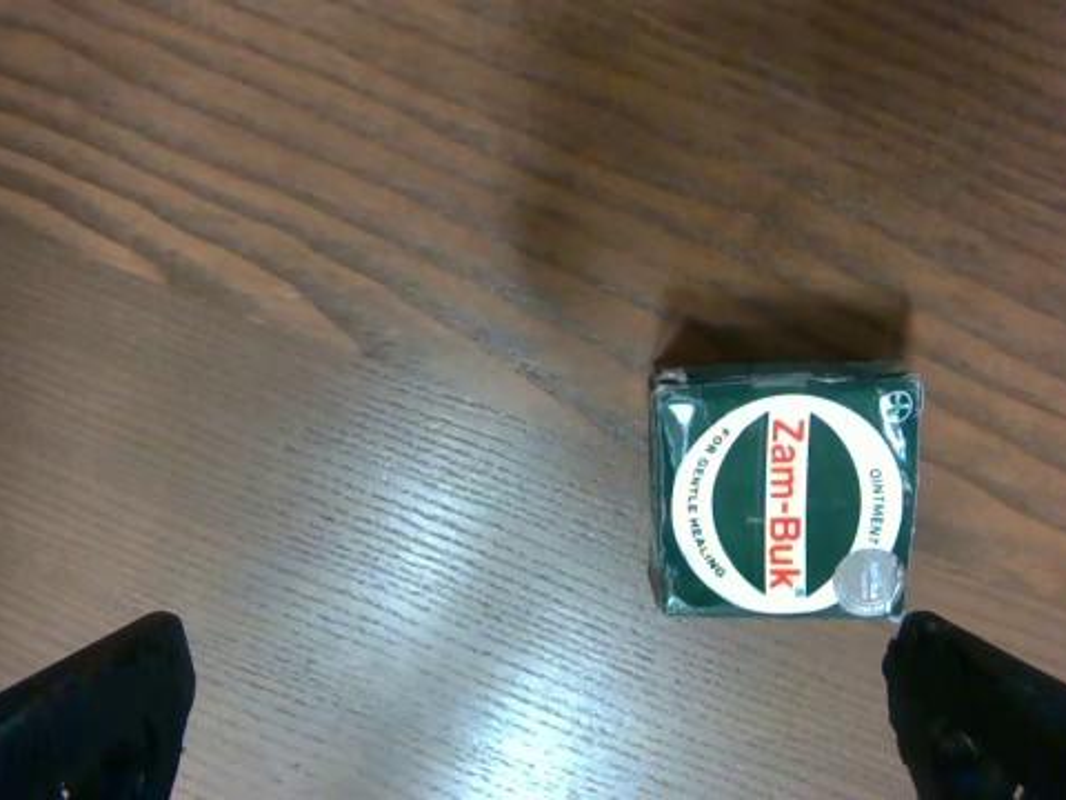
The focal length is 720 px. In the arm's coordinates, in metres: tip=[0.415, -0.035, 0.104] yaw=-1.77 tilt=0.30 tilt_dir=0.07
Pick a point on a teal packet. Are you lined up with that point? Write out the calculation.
Teal packet: at (785, 443)
Where the gripper would land: (561, 454)
Error right in the picture ≈ 0.055 m
Error up in the picture ≈ 0.011 m
Picture right, in the arm's axes = (cos(yaw), sin(yaw)) = (cos(-1.77), sin(-1.77)) = (-0.198, -0.980)
Picture up, in the arm's axes = (-sin(yaw), cos(yaw)) = (0.980, -0.198)
Move = error right × picture right + error up × picture up = 0.055 × (-0.198, -0.980) + 0.011 × (0.980, -0.198) = (0.000, -0.056) m
Target = tip + move = (0.415, -0.035) + (0.000, -0.056) = (0.415, -0.091) m
Distance to move = √(0.000² + (-0.056)²) = 0.056 m
Lined up (within 0.02 m)? 0.056 ≥ 0.02, so no
